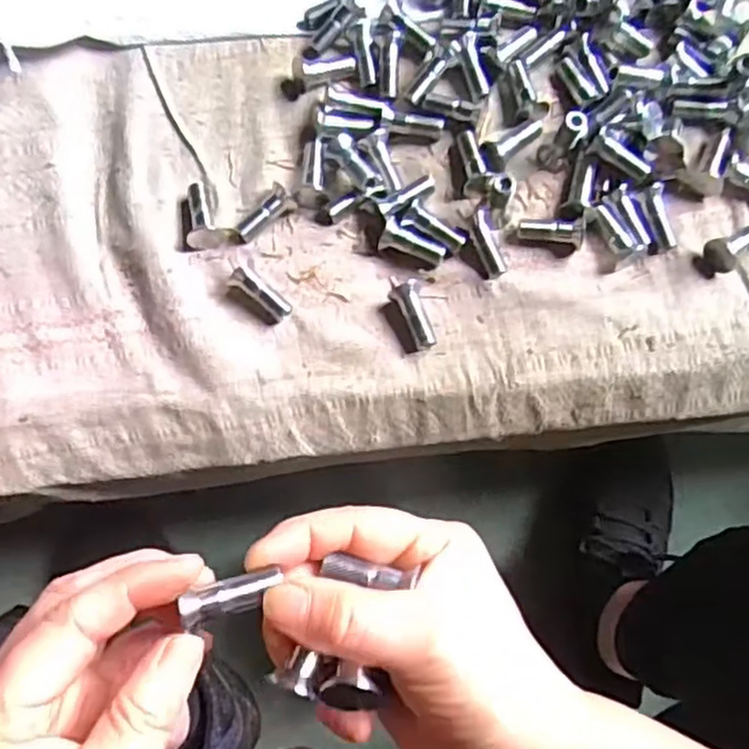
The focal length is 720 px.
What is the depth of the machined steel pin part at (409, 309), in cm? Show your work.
Edges: (395, 278), (417, 351)
Real size ≈ 4.1 cm
Apparent size = √((417 - 395)² + (351 - 278)²) = 76 px
Depth = focal length × real size / apparent size = 720 × 4.1 / 76 = 38.8 cm
